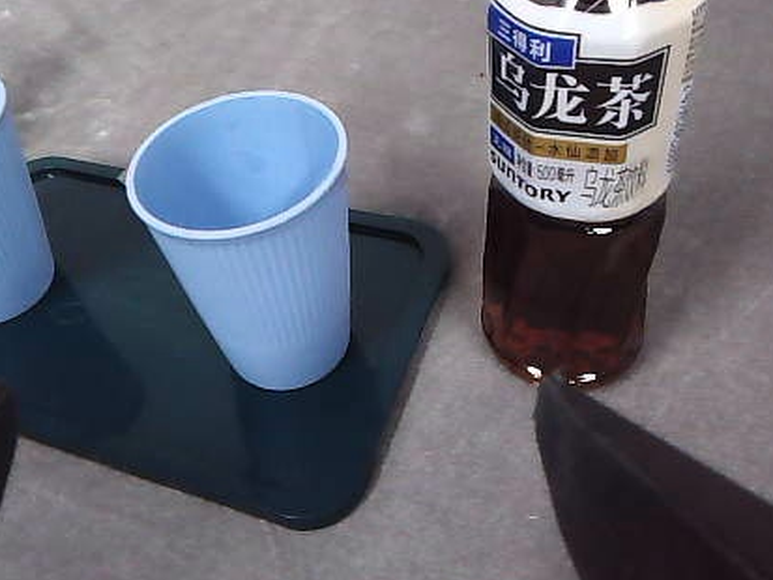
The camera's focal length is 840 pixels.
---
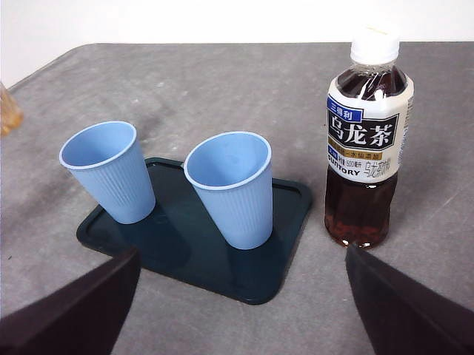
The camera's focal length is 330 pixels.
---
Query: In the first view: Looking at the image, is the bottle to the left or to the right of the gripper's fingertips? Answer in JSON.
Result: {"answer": "right"}
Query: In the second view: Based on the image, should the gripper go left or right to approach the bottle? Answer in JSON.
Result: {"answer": "right"}
